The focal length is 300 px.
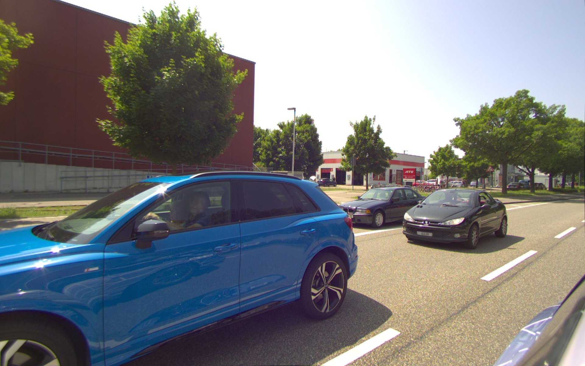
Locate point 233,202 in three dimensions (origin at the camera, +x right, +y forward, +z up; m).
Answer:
(-0.53, 2.88, -0.21)

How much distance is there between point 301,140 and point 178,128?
1008 inches

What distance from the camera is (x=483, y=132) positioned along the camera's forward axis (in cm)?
3001

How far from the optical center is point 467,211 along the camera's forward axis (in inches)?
284

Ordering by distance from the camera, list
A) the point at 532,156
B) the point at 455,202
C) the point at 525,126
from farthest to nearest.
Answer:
the point at 532,156 > the point at 525,126 > the point at 455,202

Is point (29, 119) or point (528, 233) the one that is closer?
point (528, 233)

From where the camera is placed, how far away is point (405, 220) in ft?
25.5

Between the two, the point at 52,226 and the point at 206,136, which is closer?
the point at 52,226

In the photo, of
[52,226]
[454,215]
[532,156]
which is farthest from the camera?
[532,156]

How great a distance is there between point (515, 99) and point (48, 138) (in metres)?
41.0

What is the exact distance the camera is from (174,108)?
11.4 m

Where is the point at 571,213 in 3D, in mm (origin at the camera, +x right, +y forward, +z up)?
(13935, 14898, -1637)

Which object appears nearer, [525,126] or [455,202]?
[455,202]

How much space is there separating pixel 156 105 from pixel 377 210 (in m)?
8.82

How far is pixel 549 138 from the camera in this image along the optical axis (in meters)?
28.4

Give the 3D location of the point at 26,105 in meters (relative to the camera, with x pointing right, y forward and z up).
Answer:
(-16.38, 18.91, 4.42)

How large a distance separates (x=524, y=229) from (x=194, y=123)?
12.1 meters

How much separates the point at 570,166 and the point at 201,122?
57.6 meters

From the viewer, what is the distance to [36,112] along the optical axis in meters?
19.2

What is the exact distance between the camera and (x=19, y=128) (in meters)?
18.7

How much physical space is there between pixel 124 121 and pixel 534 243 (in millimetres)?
13816

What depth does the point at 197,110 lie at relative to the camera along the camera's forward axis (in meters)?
12.4

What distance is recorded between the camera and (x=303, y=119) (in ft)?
130
